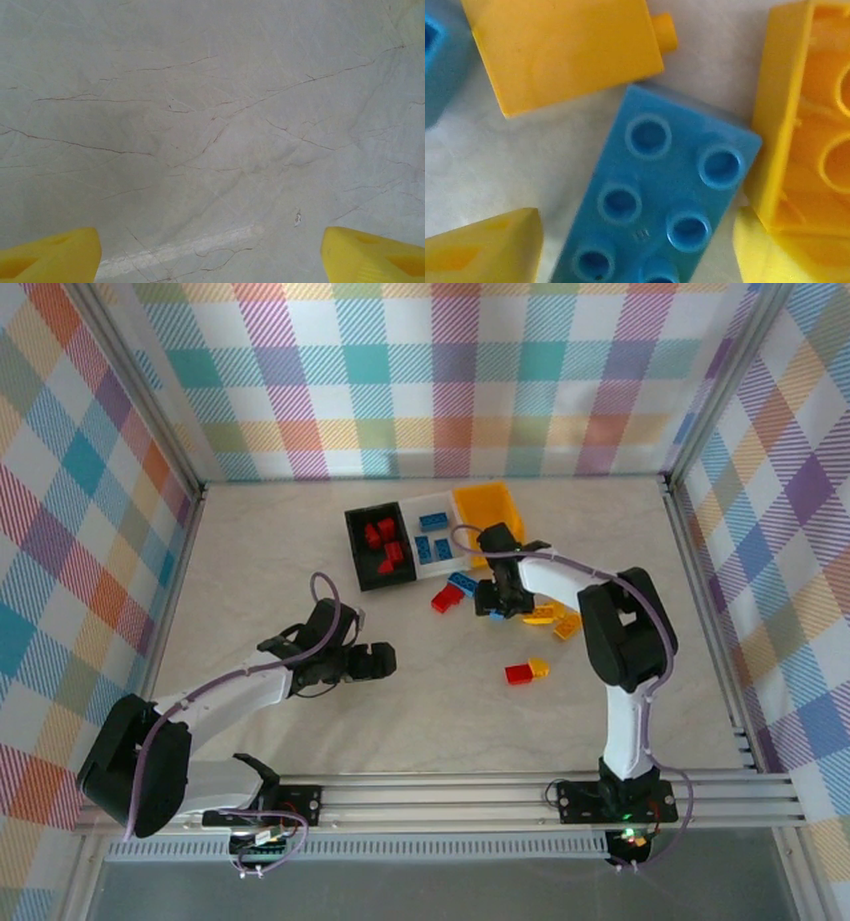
[request] How much do the fingers need to go left or right to get in line with the hollow yellow brick @ <832, 118>, in millimetres? Leave out the unit. Use signs: + is right.
[reply] +41
[request] I need to line up with the blue brick @ <656, 220>. How far sideways, in millimetres? Leave out the unit. Use signs: + is right.
[reply] +4
[request] Does pointing the jaws straight at the hollow yellow brick @ <832, 118> require an upward or a downward shift in the gripper camera image?
[reply] up
